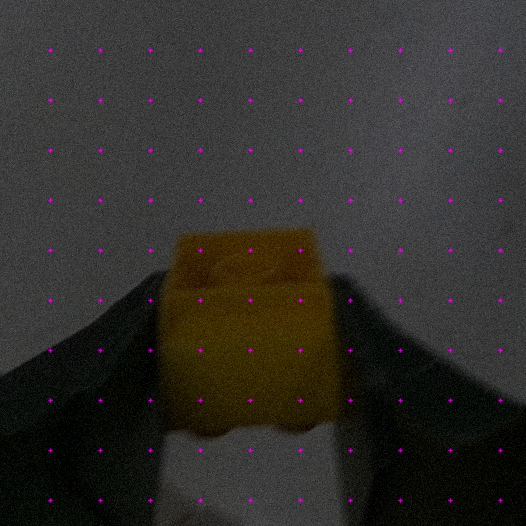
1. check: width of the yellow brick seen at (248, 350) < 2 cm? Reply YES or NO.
NO
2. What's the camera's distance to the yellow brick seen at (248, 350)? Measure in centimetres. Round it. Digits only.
11
